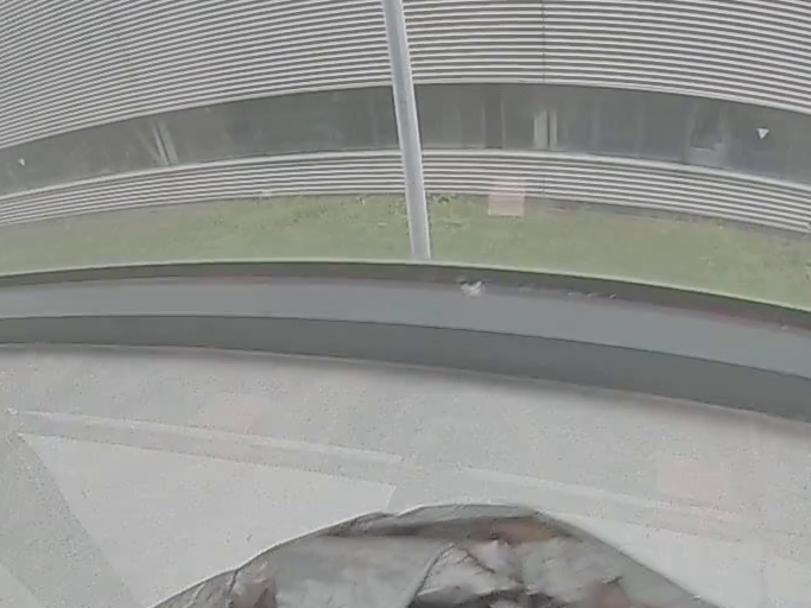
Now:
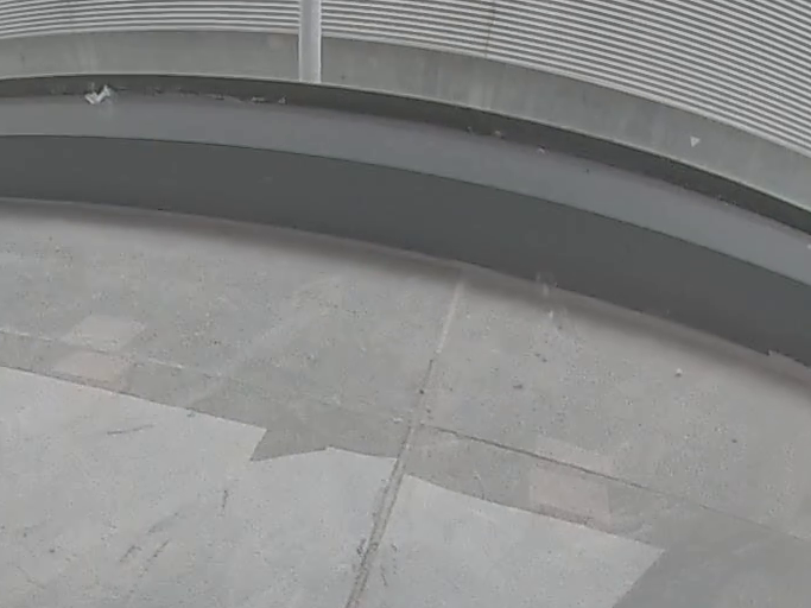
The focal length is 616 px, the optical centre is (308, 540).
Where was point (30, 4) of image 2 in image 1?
[411, 216]
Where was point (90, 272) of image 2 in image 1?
[532, 436]
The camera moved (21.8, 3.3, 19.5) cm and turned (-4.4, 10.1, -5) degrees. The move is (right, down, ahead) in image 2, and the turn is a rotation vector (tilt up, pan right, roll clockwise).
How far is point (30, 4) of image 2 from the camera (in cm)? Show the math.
In image 1: (411, 216)
Lens distortion: too large to triangulate
Depth: about 31.0 cm
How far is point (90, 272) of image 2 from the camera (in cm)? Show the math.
In image 1: (532, 436)
Lens distortion: too large to triangulate
Depth: about 30.0 cm
